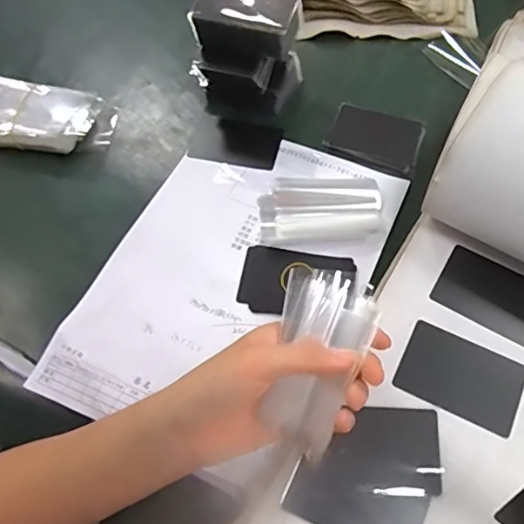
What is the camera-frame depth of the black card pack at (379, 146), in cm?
50.9
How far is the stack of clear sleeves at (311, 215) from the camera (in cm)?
46.5
